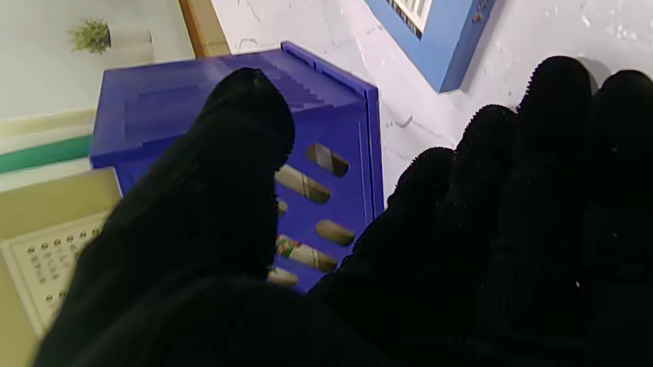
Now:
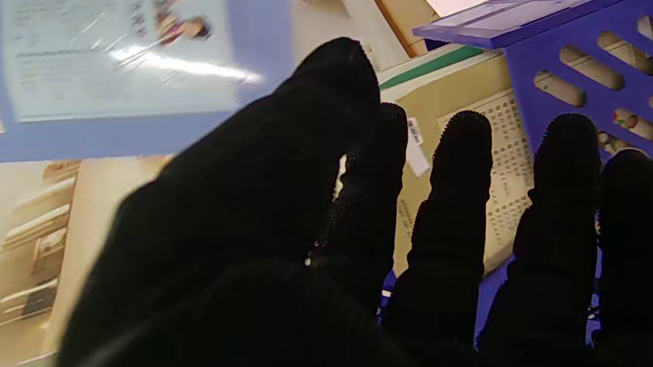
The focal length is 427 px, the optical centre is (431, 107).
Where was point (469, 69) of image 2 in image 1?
[62, 183]
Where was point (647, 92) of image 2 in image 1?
[312, 220]
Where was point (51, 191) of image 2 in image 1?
out of view
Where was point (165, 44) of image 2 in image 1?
out of view
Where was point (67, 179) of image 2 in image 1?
out of view
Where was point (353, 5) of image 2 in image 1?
out of view
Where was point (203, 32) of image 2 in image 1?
out of view
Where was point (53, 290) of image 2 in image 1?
out of view
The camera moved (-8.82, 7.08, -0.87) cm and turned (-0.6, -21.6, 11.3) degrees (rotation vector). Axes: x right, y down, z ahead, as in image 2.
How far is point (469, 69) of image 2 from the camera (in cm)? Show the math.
Same point in image 1: (62, 183)
Lens distortion: small
Corrected for the turn = (62, 183) rotated by (0.6, 21.6, -11.3) degrees = (298, 207)
Disparity in x = 298 - 469 = -171 px
Pixels from centre = 298 - 431 = -133 px
Depth = (focal length · move right - pixels from centre · move ahead) / disparity = (427 · (-8.82) - (-133) · (-0.87)) / (-171) = (-3766.14 - 115.71) / (-171) = -3881.85 / (-171) = 22.7 cm
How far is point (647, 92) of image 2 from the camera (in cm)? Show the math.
Same point in image 1: (312, 220)
Lens distortion: small
Corrected for the turn = (312, 220) rotated by (0.6, 21.6, -11.3) degrees = (498, 218)
Disparity in x = 498 - 647 = -149 px
Pixels from centre = 498 - 431 = 67 px
Depth = (focal length · move right - pixels from centre · move ahead) / disparity = (427 · (-8.82) - 67 · (-0.87)) / (-149) = (-3766.14 - (-58.29)) / (-149) = -3707.85 / (-149) = 24.9 cm
